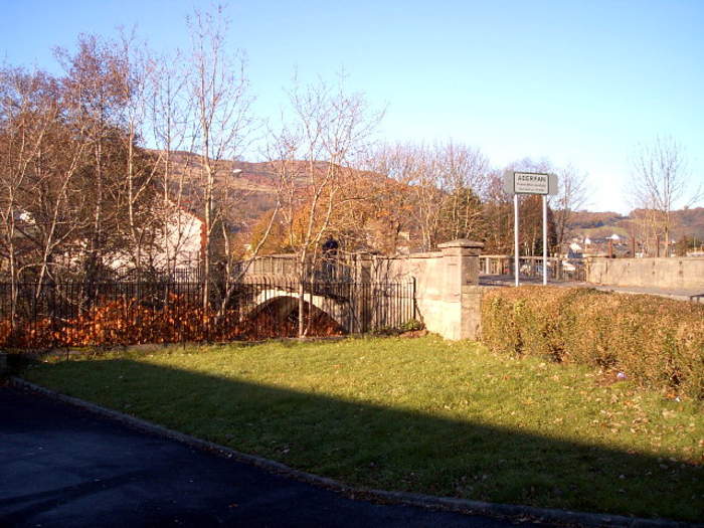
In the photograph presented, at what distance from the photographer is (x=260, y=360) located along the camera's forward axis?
13.9 metres

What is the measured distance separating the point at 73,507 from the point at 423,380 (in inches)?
228

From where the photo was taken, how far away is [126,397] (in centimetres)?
1096

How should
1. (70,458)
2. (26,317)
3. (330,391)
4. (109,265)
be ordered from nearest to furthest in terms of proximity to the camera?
(70,458), (330,391), (26,317), (109,265)

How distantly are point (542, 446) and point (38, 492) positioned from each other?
4.90 m

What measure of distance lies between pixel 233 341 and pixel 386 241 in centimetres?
1746

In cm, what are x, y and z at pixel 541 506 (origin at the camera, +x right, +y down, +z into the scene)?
(154, 197, 548)

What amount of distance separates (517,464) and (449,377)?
405 cm

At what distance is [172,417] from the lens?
9500 millimetres

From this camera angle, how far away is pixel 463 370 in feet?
36.2

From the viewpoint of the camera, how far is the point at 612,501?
17.5 ft

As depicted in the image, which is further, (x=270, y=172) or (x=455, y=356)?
(x=270, y=172)

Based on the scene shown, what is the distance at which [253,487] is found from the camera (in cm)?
661

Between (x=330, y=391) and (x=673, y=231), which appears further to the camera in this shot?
(x=673, y=231)

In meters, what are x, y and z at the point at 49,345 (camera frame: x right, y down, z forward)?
(-6.94, 1.87, 15.52)

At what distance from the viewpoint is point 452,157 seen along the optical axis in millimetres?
40406

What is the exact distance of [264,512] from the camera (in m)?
5.85

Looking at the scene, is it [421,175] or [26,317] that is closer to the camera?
[26,317]

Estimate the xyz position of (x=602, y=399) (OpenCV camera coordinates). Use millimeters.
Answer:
(3058, 1654, 8234)

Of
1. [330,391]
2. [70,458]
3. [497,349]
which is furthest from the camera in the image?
[497,349]

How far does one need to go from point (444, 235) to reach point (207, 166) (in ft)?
72.1

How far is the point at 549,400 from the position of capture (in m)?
8.52

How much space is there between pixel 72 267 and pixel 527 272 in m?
20.6
